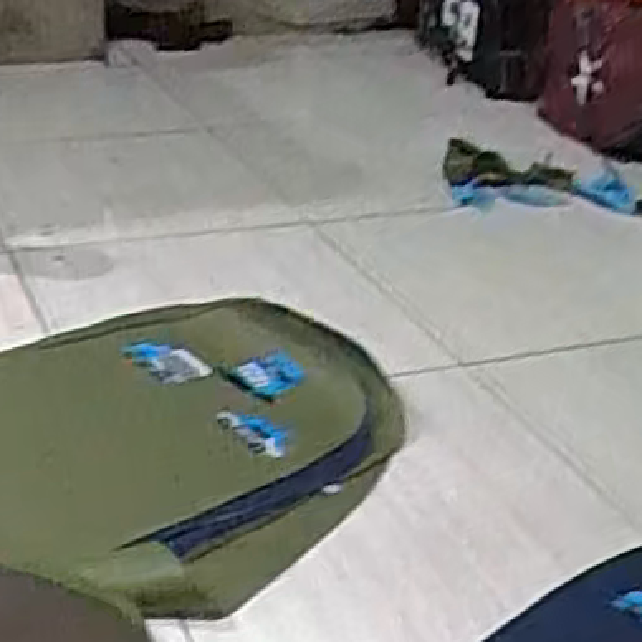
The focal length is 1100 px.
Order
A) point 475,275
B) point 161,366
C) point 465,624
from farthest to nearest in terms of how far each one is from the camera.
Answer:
point 475,275 → point 161,366 → point 465,624

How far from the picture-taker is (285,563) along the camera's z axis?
2.695ft

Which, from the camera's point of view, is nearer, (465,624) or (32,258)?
(465,624)

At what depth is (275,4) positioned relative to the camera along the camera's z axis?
2518 mm

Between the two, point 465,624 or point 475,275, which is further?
point 475,275

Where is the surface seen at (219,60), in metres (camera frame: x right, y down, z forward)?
(-0.206, -0.517, 2.240)

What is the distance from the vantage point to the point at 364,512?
2.880ft

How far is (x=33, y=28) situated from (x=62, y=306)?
85.8 cm

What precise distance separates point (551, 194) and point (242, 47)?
0.939 m

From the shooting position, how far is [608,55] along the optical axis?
171.9cm

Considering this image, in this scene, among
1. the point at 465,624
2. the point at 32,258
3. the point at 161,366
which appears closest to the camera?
the point at 465,624

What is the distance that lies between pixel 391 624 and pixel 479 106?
1377mm

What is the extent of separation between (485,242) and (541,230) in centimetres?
7.8

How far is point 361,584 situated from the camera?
80.4cm

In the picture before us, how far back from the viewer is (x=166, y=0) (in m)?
2.414

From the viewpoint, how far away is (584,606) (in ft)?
2.650

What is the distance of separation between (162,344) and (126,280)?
22.3 cm

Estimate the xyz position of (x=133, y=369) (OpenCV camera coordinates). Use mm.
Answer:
(-180, 47, 1046)

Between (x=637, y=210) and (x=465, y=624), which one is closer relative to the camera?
(x=465, y=624)

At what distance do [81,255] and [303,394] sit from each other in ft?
1.230

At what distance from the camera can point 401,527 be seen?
86.9 cm

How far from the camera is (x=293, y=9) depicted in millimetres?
2524

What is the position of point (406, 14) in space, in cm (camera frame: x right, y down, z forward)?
(17.5, -64.2, 240.6)
